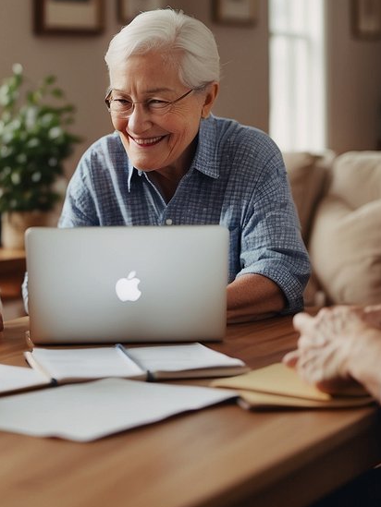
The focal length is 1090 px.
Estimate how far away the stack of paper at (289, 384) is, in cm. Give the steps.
Edge pixels: (210, 385), (354, 385)
Real size ≈ 19.3 cm
Size in the image = 354 - 210 = 144 px
Depth = focal length × real size / size in the image = 1090 × 19.3 / 144 = 146.1 cm
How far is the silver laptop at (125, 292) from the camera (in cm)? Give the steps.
Edge pixels: (24, 284), (228, 282)
Real size ≈ 33.4 cm
Size in the image = √((228 - 24)² + (284 - 282)²) = 204 px
Depth = focal length × real size / size in the image = 1090 × 33.4 / 204 = 178.5 cm
